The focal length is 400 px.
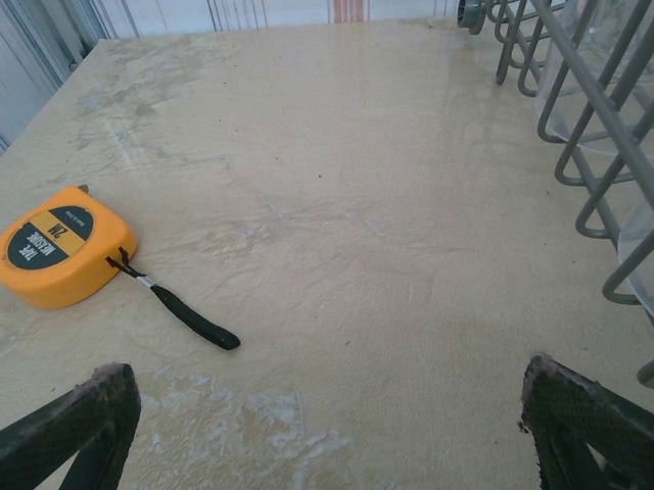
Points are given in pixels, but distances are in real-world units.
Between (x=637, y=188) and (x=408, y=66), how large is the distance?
0.179 meters

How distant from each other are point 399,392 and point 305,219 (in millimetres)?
101

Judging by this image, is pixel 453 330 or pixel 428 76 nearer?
pixel 453 330

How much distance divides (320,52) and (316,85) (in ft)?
0.172

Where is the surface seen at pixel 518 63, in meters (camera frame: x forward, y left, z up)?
(0.290, -0.144, 0.131)

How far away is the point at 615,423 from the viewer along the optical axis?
0.067 meters

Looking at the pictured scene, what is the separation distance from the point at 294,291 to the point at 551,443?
123mm

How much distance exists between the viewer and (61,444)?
0.070 m

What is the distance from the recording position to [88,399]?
77 millimetres

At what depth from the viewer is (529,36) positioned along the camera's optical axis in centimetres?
30.0

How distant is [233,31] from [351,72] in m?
0.145

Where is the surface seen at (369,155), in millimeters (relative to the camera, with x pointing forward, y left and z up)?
(246, -29, 53)

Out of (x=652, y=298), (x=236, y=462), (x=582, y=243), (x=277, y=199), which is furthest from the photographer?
(x=277, y=199)

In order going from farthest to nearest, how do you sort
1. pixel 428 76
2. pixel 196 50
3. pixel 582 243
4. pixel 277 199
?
pixel 196 50
pixel 428 76
pixel 277 199
pixel 582 243

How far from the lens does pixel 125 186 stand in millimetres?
246

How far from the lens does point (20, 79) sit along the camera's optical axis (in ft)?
1.200

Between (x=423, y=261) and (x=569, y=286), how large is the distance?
6.5cm

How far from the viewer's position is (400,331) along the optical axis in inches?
6.69

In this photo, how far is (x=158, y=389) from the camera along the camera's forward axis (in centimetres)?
16.2

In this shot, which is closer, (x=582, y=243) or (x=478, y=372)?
(x=478, y=372)

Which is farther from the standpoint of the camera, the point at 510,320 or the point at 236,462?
the point at 510,320

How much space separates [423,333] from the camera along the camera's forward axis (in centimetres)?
16.8

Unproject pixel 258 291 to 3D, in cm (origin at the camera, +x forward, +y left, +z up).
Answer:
(18.9, 3.1, -2.3)
